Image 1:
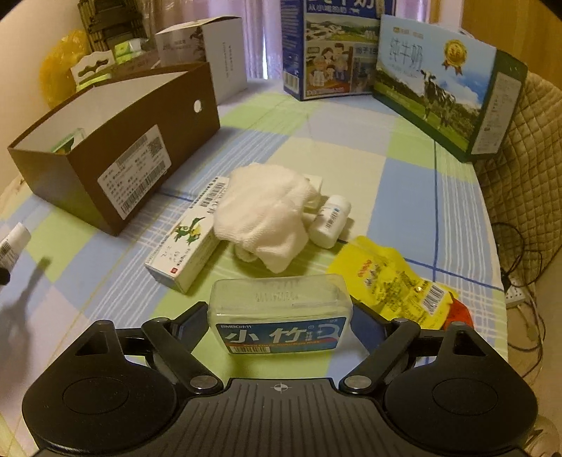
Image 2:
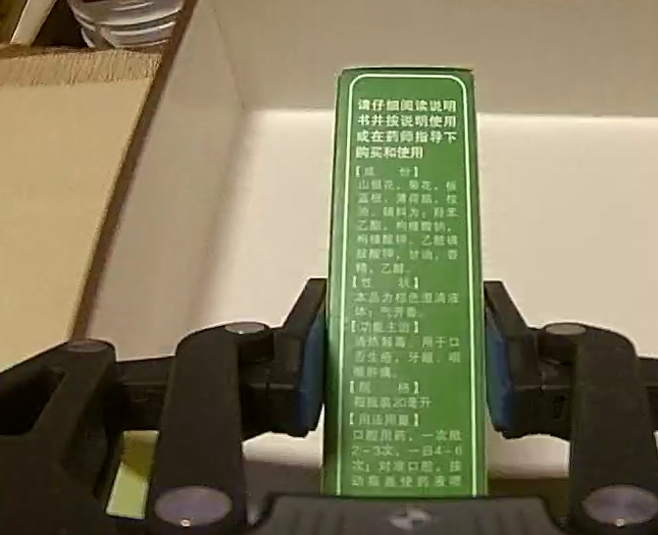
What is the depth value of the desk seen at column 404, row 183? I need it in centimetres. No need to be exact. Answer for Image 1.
30
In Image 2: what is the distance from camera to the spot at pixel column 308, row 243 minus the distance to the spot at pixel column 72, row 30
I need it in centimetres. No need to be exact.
-71
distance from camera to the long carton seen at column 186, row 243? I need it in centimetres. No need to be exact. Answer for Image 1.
22
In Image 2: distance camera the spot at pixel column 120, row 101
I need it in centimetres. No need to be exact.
87
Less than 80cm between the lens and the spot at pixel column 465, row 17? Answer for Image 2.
yes
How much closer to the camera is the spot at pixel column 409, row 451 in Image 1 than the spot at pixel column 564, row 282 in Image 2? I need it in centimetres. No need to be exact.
34
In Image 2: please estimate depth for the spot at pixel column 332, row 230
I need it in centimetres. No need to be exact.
15
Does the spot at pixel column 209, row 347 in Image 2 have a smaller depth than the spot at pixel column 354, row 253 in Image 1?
yes
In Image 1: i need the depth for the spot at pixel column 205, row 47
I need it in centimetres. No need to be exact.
37
